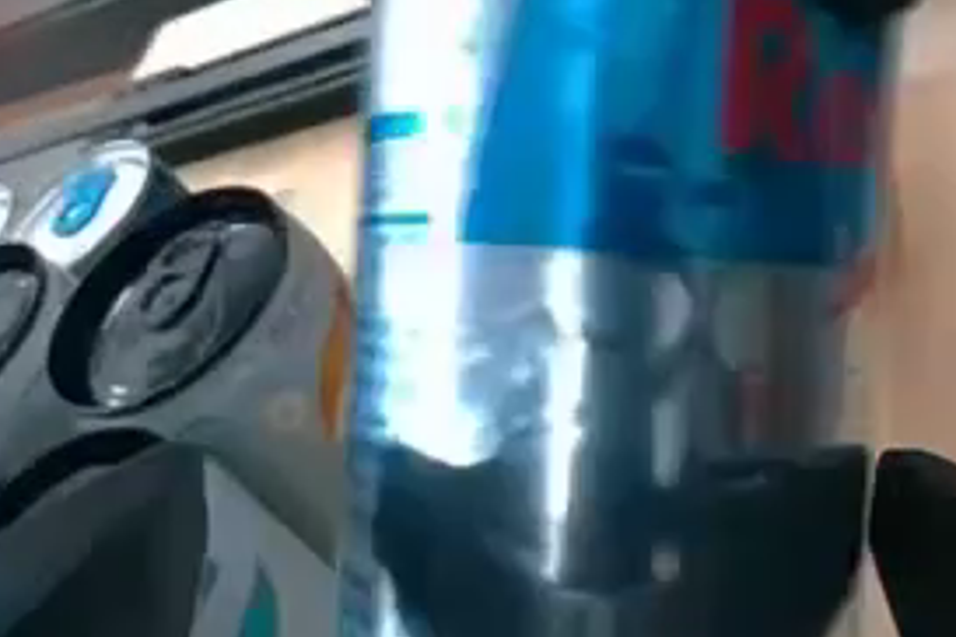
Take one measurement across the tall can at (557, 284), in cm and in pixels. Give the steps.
Actual size ~ 4.3 cm
Edges: (361, 273), (854, 301)
Size in pixels = sqrt((854 - 361)**2 + (301 - 273)**2) = 494 px
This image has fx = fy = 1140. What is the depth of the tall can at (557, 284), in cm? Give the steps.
Depth = focal length * actual size / size in pixels = 1140 * 4.3 / 494 = 9.9 cm
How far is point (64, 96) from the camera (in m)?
3.072
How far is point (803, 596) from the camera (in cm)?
9.7
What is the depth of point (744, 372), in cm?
9.2
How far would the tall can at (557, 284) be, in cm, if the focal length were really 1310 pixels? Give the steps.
Depth = focal length * actual size / size in pixels = 1310 * 4.3 / 494 = 11.4 cm
